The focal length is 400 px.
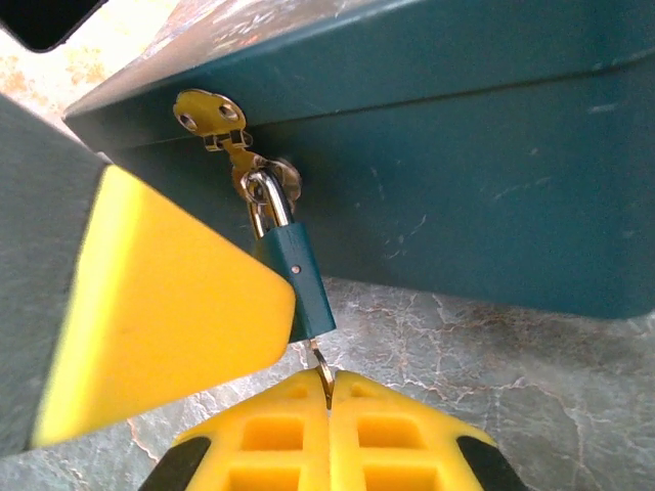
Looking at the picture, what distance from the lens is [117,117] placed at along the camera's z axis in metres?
0.126

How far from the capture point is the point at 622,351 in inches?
4.37

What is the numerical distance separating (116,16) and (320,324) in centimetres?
63.4

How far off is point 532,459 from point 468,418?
0.020 meters

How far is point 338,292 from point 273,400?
0.101 m

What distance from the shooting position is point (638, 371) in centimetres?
10.7

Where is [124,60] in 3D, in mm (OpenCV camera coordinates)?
(-294, -257, 562)

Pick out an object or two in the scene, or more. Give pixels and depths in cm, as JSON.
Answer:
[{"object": "key", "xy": [321, 366], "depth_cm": 9.1}]

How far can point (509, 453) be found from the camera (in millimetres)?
116

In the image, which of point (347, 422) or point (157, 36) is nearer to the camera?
point (347, 422)

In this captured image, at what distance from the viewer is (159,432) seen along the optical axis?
20.2 centimetres

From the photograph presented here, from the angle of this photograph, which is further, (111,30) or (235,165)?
(111,30)

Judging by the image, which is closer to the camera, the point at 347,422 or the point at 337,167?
the point at 347,422

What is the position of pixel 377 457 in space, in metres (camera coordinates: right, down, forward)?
(0.007, 0.032, 0.059)

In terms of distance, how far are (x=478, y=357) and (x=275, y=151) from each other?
0.306 feet

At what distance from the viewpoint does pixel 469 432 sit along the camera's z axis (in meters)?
0.065

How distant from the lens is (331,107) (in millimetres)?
77

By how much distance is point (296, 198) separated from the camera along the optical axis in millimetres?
102
